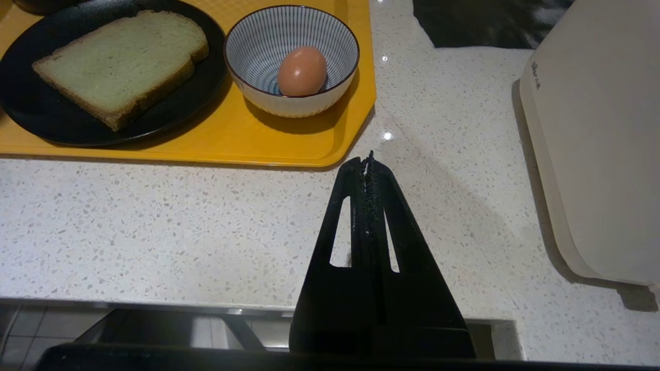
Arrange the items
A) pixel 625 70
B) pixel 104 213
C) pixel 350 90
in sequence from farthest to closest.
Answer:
pixel 350 90 → pixel 104 213 → pixel 625 70

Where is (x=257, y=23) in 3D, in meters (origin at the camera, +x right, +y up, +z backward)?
(-0.069, 0.152, -0.304)

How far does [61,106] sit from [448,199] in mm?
357

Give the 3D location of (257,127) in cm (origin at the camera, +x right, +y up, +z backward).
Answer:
(-7.1, 5.8, -31.4)

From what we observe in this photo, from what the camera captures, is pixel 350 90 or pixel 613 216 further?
pixel 350 90

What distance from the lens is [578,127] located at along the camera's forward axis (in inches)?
9.65

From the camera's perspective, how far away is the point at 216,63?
32.6cm

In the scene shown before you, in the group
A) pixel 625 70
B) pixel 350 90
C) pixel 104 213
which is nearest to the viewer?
pixel 625 70

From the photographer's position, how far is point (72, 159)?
0.284 m

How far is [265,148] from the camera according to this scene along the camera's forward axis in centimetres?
30.4

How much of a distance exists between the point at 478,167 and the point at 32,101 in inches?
16.22

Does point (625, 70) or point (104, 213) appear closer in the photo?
point (625, 70)

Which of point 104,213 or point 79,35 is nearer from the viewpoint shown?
point 104,213

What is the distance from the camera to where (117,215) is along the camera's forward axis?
26.6cm

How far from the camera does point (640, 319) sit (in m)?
0.261

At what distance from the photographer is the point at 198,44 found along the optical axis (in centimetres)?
32.4

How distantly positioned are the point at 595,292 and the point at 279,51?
348 millimetres

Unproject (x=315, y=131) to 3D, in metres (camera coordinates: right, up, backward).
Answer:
(-0.016, 0.054, -0.316)

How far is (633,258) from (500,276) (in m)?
0.085

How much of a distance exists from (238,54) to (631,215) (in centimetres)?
31.0

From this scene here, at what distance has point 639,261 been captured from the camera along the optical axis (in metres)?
0.204

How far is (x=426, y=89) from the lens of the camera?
0.354 meters
